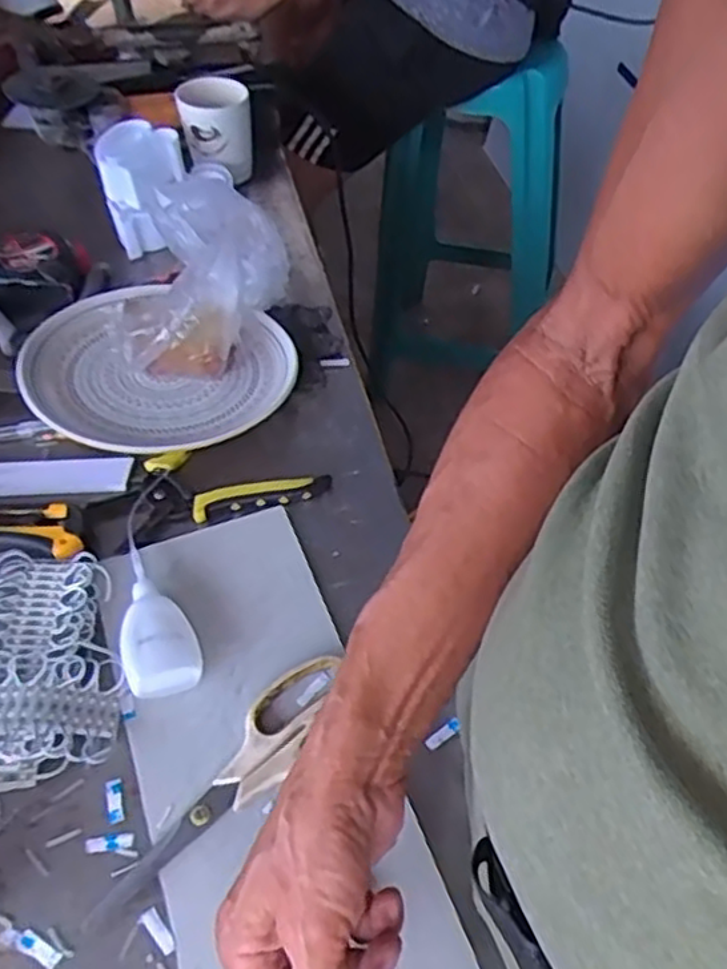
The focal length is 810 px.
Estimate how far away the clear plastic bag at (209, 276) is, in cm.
69.3
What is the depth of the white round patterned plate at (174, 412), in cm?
66.5
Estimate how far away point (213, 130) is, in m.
0.84
